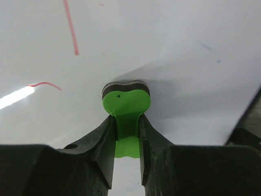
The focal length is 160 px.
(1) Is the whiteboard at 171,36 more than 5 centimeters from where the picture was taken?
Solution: yes
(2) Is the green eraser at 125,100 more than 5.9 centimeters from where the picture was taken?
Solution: yes
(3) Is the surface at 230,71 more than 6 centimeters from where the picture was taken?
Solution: yes
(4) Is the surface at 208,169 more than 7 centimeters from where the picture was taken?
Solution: no
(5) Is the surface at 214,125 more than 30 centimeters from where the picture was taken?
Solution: no
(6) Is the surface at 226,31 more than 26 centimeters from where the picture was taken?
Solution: no
